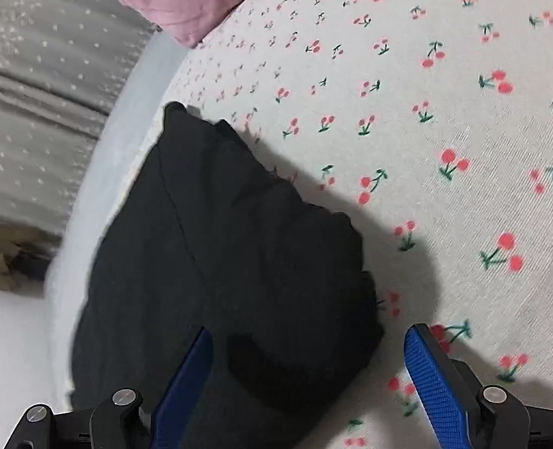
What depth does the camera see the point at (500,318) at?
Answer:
about 10.4 centimeters
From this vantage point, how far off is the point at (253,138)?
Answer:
about 27.3 centimeters
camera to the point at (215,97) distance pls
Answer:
about 36.7 centimeters
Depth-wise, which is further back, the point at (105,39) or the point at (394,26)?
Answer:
the point at (105,39)
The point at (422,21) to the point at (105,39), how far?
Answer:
about 249.2 centimeters
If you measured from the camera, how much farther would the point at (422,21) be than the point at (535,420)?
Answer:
about 11.7 centimeters
